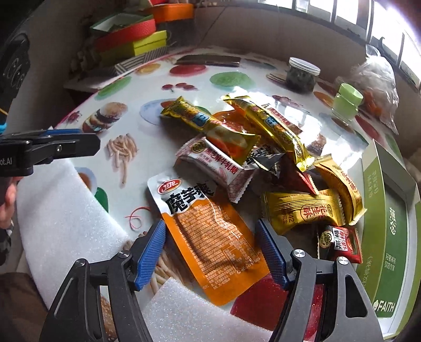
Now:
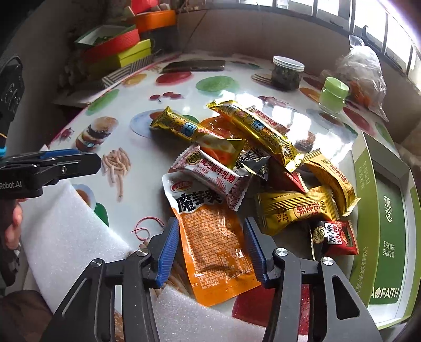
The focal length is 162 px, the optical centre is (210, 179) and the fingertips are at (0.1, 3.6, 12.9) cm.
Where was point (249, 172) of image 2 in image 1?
[260, 168]
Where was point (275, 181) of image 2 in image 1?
[287, 180]
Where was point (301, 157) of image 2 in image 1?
[312, 160]
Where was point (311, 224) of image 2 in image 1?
[319, 227]
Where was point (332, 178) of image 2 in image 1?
[342, 184]
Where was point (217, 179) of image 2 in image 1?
[220, 169]
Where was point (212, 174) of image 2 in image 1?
[215, 163]
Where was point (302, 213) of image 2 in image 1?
[309, 216]
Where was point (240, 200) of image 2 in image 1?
[241, 192]
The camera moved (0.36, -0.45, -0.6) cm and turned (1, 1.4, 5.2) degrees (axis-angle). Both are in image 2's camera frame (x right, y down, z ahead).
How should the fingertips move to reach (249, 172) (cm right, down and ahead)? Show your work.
In image 1: (260, 168)
Lens distortion: small
Corrected for the turn = (260, 168) rotated by (-1, -1.4, -5.2) degrees = (255, 167)
Parallax in x = 255 - 249 = 6 px, too small to triangulate
Depth ≈ 13.3 cm
Right of the camera = (x - centre x) × depth / focal length = (249 - 210) × 13.3 / 162 = 3.2 cm
Down from the camera = (y - centre y) × depth / focal length = (172 - 179) × 13.3 / 162 = -0.6 cm
Offset = (right, down, depth) - fingertips = (3.2, -0.6, 13.3) - (0.1, 3.6, 12.9) = (3.1, -4.2, 0.4) cm
Between the fingers? no
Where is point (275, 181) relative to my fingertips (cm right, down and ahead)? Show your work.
In image 1: (287, 180)
Lens distortion: small
Corrected for the turn = (287, 180) rotated by (-1, -1.4, -5.2) degrees = (282, 176)
Parallax in x = 282 - 275 = 7 px, too small to triangulate
Depth ≈ 12.9 cm
Right of the camera ≈ 5.5 cm
Down from the camera ≈ 0.2 cm
Offset = (right, down, depth) - fingertips = (5.5, 0.2, 12.9) - (0.1, 3.6, 12.9) = (5.4, -3.4, 0.0) cm
Between the fingers? no
